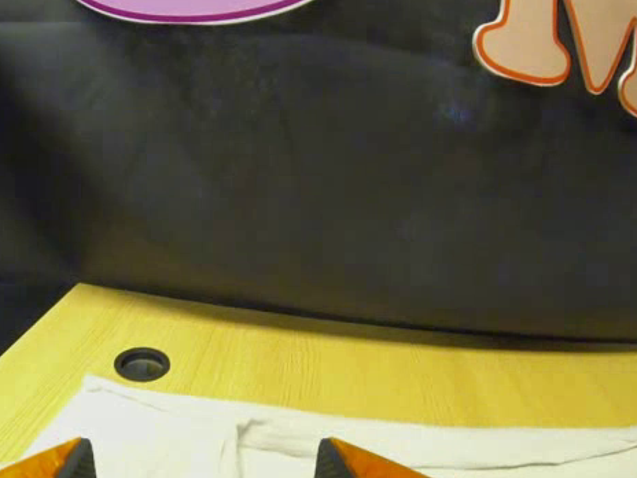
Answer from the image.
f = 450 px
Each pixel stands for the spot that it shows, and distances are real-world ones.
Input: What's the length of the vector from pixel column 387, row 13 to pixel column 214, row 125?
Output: Roughly 188 millimeters.
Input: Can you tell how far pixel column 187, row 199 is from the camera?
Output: That's 403 millimeters.
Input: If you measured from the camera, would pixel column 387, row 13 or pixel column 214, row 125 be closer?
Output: Pretty sure it's pixel column 387, row 13.
